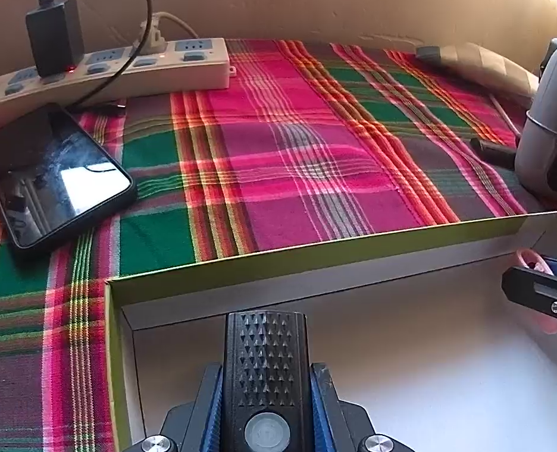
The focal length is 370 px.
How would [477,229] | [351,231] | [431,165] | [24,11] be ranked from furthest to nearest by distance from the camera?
[24,11] > [431,165] > [351,231] > [477,229]

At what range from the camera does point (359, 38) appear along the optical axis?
459mm

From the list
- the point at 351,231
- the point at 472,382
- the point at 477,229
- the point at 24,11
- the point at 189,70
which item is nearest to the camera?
the point at 472,382

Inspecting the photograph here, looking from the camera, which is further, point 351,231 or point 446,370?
point 351,231

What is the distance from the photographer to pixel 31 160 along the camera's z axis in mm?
200

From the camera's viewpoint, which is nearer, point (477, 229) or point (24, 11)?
point (477, 229)

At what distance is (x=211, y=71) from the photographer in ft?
0.930

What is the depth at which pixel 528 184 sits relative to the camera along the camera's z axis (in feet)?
0.803

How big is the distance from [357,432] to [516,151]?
27.1 centimetres

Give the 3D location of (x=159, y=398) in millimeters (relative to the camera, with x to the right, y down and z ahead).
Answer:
(-44, 63, 119)

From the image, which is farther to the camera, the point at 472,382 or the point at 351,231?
the point at 351,231

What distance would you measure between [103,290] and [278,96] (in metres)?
0.215

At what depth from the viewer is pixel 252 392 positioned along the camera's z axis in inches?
3.87

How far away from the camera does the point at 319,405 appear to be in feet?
0.294

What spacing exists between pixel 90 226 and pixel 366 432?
0.163 m

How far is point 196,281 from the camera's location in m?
0.127

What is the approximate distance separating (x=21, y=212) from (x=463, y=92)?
0.451 m

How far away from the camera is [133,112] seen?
26.0 centimetres

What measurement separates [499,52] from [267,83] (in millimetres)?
466

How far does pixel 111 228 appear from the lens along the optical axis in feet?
0.578

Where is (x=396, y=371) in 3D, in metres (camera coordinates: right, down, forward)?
(0.049, 0.058, 0.137)

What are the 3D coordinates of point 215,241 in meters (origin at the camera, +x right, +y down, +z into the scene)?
(-0.030, 0.007, 0.176)

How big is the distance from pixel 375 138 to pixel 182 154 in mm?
139
